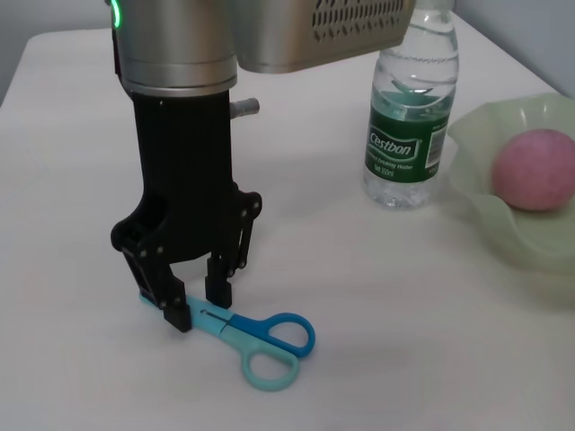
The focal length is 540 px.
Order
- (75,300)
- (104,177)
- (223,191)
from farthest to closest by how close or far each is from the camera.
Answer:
(104,177), (75,300), (223,191)

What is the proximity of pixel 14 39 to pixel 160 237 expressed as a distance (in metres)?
0.610

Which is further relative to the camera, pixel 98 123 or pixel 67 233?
pixel 98 123

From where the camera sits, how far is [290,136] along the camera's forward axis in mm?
538

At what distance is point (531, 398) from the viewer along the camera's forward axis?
313 mm

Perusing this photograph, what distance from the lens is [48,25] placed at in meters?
0.746

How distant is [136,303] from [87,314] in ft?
0.100

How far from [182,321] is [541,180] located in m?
0.280

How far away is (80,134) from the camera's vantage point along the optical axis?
534 millimetres

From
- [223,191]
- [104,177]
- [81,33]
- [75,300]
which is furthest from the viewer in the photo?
[81,33]

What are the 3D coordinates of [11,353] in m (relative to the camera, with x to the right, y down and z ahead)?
(-0.171, 0.083, 0.332)

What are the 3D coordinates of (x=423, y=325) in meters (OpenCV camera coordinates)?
(0.084, 0.070, 0.353)

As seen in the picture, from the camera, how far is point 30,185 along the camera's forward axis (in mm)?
467

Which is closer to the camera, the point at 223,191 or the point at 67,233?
the point at 223,191

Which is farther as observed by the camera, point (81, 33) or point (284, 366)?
point (81, 33)

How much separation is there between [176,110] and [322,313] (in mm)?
171

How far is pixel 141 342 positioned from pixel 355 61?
46.7 cm

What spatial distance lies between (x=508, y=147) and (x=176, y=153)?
0.934 feet

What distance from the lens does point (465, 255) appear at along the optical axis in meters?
0.405

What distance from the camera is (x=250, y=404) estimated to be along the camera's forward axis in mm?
307

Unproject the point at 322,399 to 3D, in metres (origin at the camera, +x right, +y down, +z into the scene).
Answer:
(0.017, 0.104, 0.310)

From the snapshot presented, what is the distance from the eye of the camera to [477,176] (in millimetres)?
442

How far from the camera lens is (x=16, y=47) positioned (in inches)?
29.60
